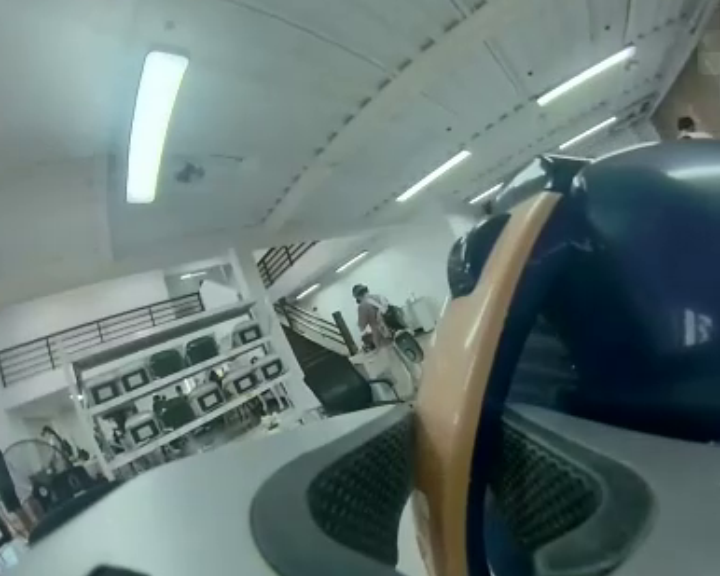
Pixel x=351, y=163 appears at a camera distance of 312.0 cm.
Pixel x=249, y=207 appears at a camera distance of 325.9 cm.
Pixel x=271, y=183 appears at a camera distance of 297.1 cm.
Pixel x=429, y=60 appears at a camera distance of 175.3 cm.
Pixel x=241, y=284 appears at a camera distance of 347.0 cm.
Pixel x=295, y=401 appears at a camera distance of 326.9 cm.
